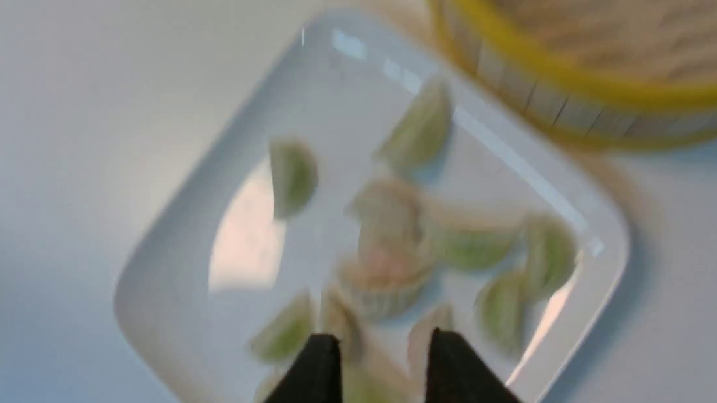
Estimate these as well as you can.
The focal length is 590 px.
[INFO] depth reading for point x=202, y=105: 39.8 centimeters.
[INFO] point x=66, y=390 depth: 37.6 centimeters.
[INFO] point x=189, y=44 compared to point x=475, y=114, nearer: Point x=475, y=114.
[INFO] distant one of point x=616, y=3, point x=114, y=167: Point x=114, y=167.
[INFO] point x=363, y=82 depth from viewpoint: 37.5 centimeters.
